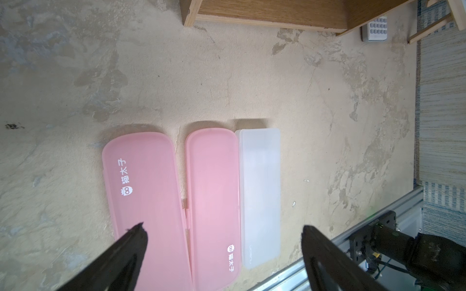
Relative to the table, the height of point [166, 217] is 2 centimetres.
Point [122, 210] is 2 centimetres above the table.
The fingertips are 14 centimetres off the table.
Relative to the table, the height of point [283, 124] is 0 centimetres.
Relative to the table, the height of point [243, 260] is 2 centimetres.
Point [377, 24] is 2 centimetres above the table.
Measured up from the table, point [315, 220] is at 0 centimetres.
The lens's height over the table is 22 centimetres.
